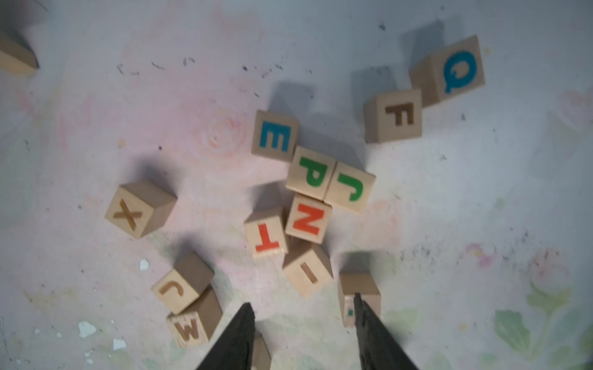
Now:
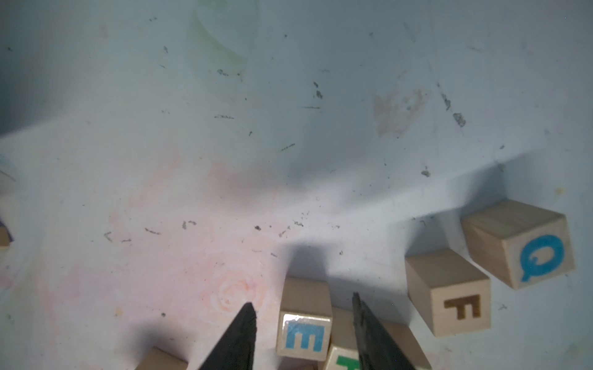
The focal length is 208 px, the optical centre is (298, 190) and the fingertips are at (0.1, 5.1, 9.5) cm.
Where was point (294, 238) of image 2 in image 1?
[274, 80]
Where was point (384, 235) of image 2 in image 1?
[347, 82]
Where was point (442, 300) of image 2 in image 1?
[384, 106]
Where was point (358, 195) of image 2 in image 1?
[328, 43]
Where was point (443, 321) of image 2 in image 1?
[384, 126]
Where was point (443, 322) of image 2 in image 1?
[384, 128]
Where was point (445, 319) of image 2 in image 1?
[386, 124]
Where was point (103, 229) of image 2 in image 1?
[116, 62]
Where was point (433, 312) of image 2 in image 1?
[377, 117]
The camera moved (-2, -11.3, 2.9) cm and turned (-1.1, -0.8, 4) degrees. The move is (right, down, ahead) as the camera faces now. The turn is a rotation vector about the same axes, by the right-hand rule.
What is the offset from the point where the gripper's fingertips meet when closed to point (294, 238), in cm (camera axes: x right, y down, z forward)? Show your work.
Match in image 1: (274, 80)
Lens distortion: small, but non-square pixels can throw off triangulation
Depth by eye ≈ 13.7 cm
Right of the camera ≈ -0.2 cm
Down from the camera ≈ 3.0 cm
From the fingertips = (right, down, depth) − fingertips = (-0.2, 3.0, 13.7) − (0.1, 5.1, 9.5) = (-0.3, -2.1, 4.2) cm
If I closed now, would that point be between the fingertips? no
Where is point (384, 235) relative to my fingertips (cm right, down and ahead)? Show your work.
Match in image 1: (347, 82)
Lens distortion: small, but non-square pixels can throw off triangulation
Depth by eye ≈ 13.5 cm
Right of the camera ≈ 5.6 cm
Down from the camera ≈ 2.7 cm
From the fingertips = (right, down, depth) − fingertips = (5.6, 2.7, 13.5) − (0.1, 5.1, 9.5) = (5.5, -2.4, 4.0) cm
If I closed now, would that point be between the fingertips? no
